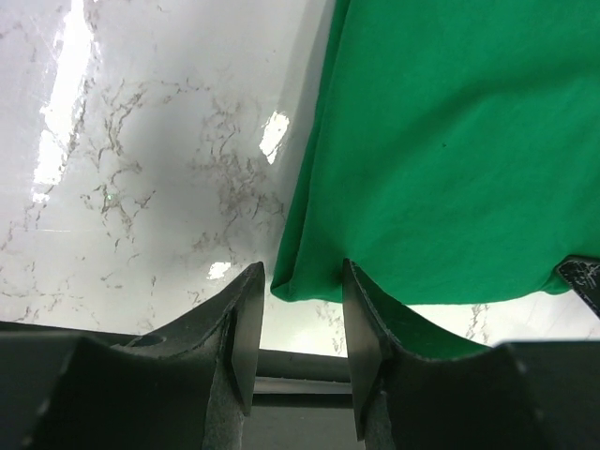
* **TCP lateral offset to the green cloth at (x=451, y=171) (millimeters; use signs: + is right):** +67
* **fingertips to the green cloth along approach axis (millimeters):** 42
